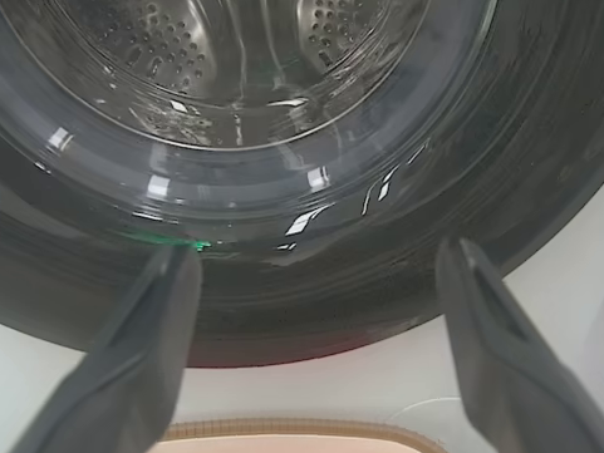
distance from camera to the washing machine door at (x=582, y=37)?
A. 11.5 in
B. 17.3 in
A.
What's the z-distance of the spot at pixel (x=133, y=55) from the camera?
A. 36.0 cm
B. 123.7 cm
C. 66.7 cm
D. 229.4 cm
A.
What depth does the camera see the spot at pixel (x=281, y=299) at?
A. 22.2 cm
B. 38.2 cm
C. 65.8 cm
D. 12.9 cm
B.
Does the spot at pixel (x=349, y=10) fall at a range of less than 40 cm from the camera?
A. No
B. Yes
B.
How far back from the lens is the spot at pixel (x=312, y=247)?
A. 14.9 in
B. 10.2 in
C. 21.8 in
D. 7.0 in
A.
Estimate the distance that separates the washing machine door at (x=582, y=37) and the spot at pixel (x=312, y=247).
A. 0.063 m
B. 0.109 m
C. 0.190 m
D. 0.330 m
C.
